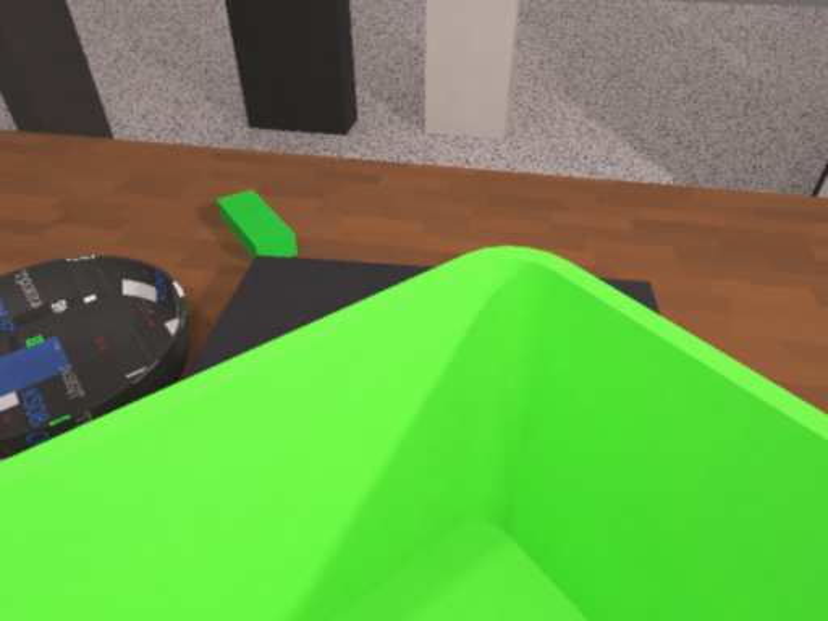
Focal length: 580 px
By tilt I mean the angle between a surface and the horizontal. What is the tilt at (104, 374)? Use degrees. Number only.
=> 0
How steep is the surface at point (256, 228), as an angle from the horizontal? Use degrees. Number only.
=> 1
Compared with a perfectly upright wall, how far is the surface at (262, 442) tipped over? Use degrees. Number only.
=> 0
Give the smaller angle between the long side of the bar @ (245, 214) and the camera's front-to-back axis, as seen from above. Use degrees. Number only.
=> 33
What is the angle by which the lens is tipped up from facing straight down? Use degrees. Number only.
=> 51
